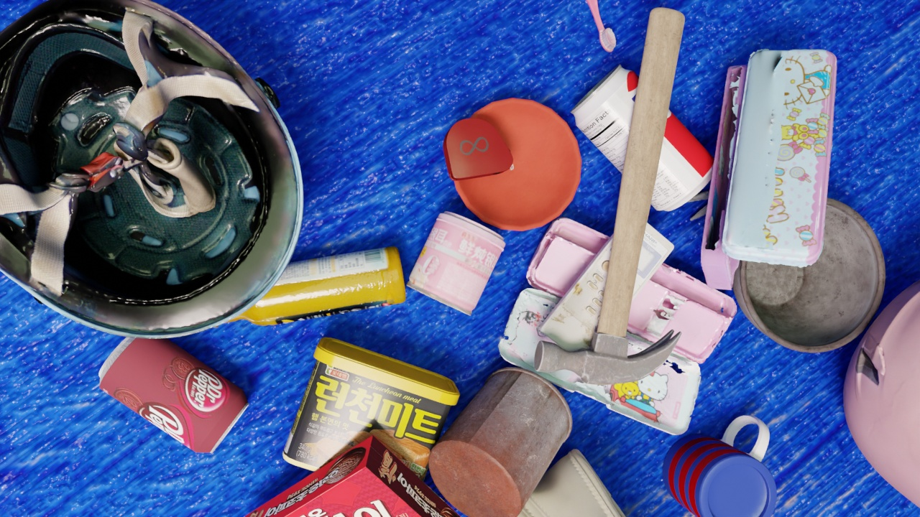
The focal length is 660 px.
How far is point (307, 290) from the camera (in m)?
0.560
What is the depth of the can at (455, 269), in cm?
59.9
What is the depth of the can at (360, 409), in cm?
58.8
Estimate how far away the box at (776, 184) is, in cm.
58.0
